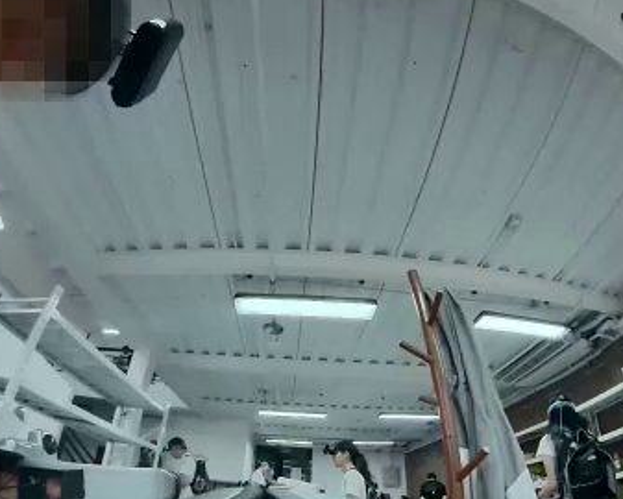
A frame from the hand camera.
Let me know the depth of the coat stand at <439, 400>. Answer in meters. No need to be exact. 0.55
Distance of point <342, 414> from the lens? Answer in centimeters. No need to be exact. 418
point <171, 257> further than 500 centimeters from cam no
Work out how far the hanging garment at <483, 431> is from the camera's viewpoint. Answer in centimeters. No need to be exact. 47
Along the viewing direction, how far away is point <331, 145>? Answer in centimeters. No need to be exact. 172
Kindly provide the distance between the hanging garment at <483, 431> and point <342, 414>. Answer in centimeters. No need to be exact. 443
